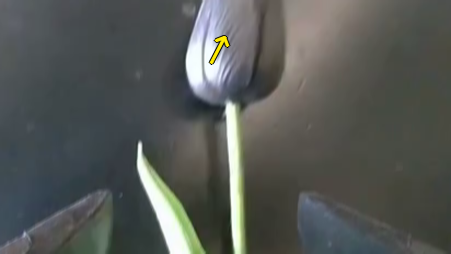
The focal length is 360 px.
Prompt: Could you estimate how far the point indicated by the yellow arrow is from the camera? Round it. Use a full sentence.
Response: In this image, the depth of the point indicated by the yellow arrow is roughly 11 cm.

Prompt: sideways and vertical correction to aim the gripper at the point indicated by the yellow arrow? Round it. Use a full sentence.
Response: The gripper is lined up with the point indicated by the yellow arrow once it moves 0 cm to the right and 5 cm up.

